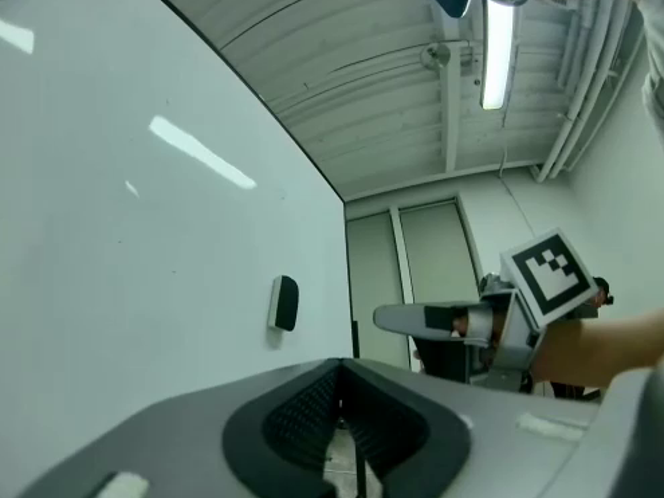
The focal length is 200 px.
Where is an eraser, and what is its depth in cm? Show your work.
Pixel: (285, 304)
Endpoints: (280, 329), (287, 277)
Apparent size = sqrt((287 - 280)^2 + (329 - 277)^2) = 52 px
Real size ≈ 10.4 cm
Depth = focal length * real size / apparent size = 200 * 10.4 / 52 = 40.0 cm
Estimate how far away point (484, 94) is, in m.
0.964
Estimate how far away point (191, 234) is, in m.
0.243
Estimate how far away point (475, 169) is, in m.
1.799
